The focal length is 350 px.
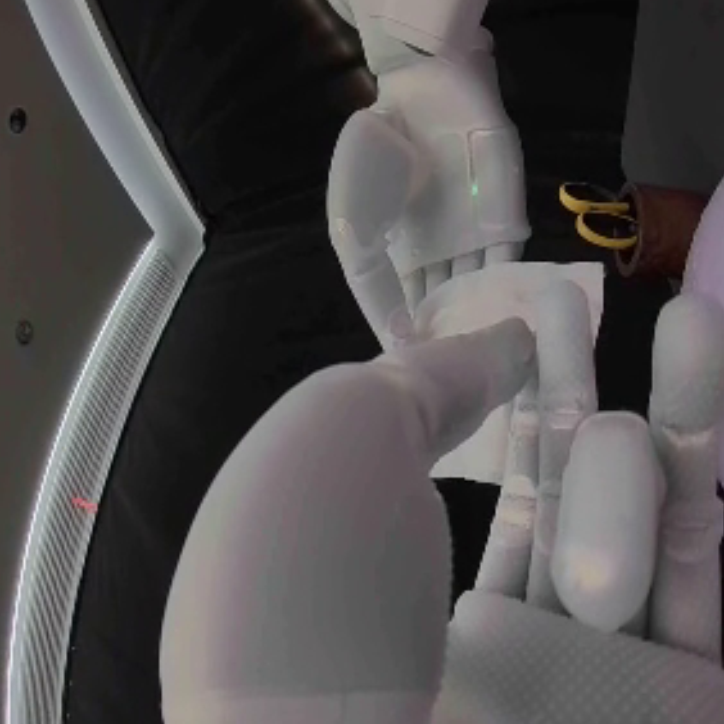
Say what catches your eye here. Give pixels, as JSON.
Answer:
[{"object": "folded white mask", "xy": [486, 301]}]

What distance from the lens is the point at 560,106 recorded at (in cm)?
89.6

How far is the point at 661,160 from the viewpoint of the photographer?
344 mm

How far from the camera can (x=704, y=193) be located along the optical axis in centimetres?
24.7

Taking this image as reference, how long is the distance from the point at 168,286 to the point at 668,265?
171.2 cm

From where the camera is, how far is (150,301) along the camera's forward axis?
1414 mm

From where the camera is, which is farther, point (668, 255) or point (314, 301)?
point (314, 301)

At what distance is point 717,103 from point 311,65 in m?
1.138

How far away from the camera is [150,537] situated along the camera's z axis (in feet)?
3.166

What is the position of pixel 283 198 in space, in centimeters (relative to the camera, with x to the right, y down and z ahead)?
(-34.0, -54.1, 143.6)

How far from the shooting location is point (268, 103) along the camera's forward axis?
3.839ft

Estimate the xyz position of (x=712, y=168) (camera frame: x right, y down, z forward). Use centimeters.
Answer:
(34.9, -19.1, 22.9)

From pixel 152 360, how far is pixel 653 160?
169.0 centimetres

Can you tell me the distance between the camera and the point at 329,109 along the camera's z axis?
44.89 inches

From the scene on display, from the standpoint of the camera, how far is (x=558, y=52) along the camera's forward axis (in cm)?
79.5

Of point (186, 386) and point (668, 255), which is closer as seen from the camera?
point (668, 255)

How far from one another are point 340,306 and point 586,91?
3.027 feet

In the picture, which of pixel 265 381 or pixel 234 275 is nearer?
pixel 265 381
